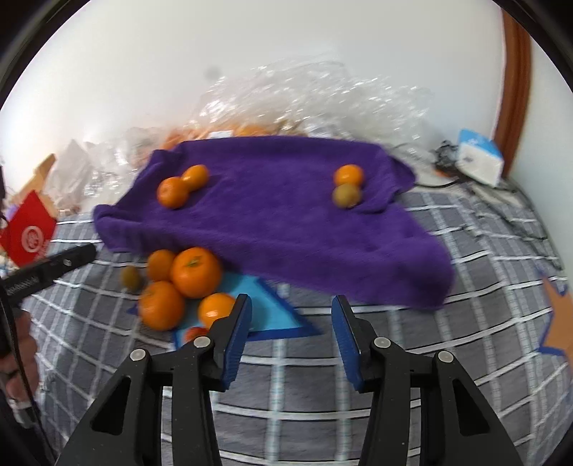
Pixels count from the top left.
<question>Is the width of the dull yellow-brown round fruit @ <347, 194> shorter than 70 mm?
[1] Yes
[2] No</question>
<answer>1</answer>
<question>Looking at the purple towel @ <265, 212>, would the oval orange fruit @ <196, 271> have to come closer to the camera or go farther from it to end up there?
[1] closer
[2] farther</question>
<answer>2</answer>
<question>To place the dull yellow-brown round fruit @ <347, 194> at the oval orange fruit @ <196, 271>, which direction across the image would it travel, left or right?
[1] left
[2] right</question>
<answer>1</answer>
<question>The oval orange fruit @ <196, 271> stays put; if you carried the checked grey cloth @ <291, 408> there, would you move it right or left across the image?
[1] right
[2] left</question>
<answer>2</answer>
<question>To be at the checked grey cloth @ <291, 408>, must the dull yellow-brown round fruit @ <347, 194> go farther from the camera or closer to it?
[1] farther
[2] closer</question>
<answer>2</answer>
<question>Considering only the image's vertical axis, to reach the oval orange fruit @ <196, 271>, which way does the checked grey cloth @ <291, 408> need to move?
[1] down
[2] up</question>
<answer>2</answer>
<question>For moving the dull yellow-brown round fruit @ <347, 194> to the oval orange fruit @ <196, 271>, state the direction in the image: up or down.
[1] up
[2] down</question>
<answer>2</answer>
